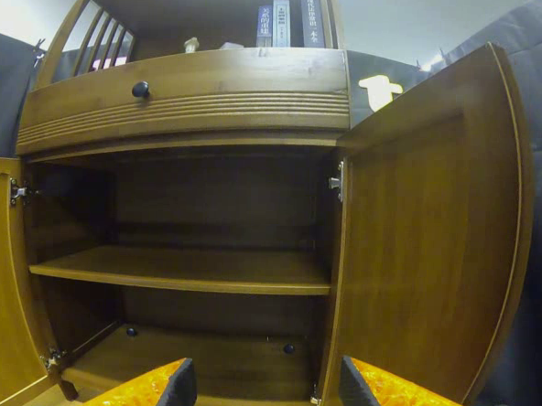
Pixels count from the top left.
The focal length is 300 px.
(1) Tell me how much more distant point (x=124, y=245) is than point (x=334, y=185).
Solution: about 288 mm
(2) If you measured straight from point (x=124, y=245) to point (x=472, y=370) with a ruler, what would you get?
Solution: about 710 mm
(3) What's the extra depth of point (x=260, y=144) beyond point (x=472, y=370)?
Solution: about 288 mm
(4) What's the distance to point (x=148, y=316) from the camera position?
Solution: about 708 mm
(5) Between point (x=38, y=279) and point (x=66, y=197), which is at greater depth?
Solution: point (x=66, y=197)
